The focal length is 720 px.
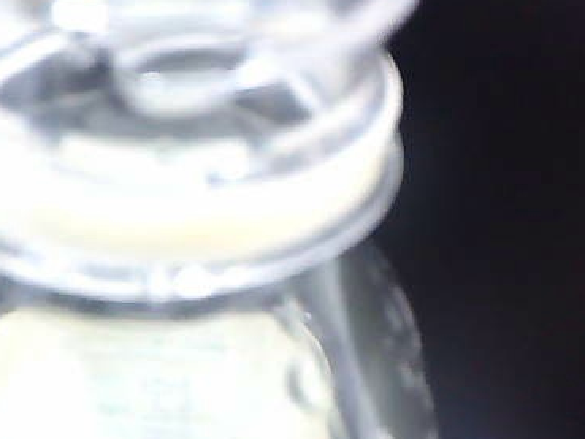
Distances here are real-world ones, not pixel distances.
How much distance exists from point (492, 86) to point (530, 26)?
1.6 centimetres

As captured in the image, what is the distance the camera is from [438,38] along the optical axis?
0.179 metres

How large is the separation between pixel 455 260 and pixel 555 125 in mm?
44

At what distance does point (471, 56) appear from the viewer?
7.08 inches

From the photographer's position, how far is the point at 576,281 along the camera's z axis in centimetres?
20.3

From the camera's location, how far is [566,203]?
194 millimetres

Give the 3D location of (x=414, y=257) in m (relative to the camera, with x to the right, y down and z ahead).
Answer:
(0.034, 0.011, 0.205)

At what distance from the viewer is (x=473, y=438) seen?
0.230 meters

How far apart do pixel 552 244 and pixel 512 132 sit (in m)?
0.034

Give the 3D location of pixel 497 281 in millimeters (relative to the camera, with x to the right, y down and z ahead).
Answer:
(56, 17, 205)

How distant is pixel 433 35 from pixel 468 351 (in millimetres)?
92

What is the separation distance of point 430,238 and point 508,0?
0.064 metres

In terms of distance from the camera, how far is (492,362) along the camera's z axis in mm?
217

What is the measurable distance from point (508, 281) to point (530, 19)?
70 mm

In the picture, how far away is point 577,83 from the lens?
0.180m

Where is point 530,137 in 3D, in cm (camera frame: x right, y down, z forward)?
(5.8, -2.0, 18.7)

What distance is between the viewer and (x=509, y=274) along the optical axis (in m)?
0.204

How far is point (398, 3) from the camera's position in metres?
0.175
